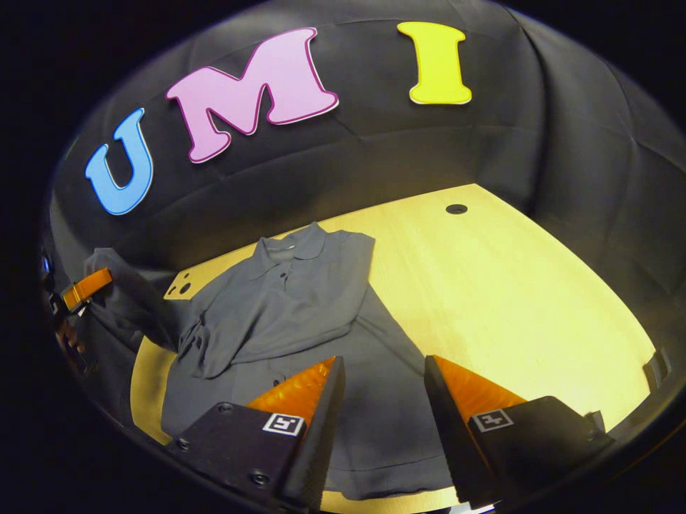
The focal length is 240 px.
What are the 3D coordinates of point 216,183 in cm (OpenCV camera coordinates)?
(-31.4, -20.1, 47.1)

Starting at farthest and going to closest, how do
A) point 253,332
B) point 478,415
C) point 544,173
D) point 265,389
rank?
point 544,173
point 253,332
point 265,389
point 478,415

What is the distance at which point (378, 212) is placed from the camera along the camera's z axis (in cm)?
58.6

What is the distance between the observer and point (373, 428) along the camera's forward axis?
0.180 m

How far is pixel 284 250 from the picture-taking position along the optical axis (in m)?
0.567

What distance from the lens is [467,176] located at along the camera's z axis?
551 millimetres

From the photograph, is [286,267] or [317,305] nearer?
[317,305]

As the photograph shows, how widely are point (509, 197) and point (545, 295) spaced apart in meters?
0.478

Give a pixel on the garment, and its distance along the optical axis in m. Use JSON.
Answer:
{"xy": [289, 300], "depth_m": 0.381}

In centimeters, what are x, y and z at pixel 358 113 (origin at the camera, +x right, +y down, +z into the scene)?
(1.9, -34.8, 40.2)

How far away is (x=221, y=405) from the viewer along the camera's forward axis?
0.070 meters

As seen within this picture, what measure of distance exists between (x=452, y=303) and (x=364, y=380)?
0.565 ft

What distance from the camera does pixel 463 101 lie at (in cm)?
36.7

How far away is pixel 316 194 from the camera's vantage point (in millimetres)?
555

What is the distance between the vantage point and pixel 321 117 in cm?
40.1

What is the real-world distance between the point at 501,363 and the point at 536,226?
1.155ft

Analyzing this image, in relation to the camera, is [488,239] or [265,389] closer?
[265,389]

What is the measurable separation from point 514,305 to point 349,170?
1.543 feet
